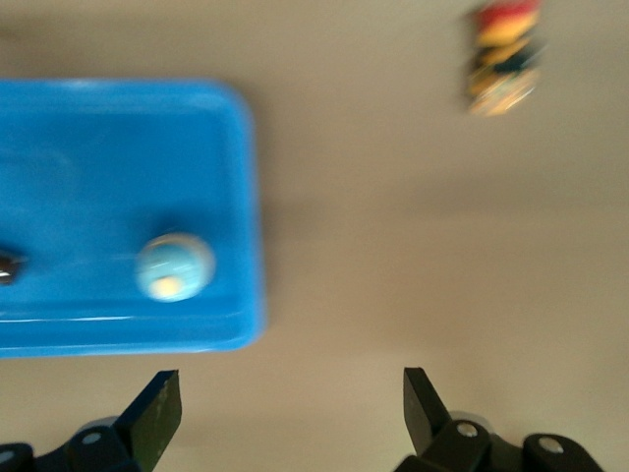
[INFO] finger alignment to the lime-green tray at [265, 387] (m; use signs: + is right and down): Not in view
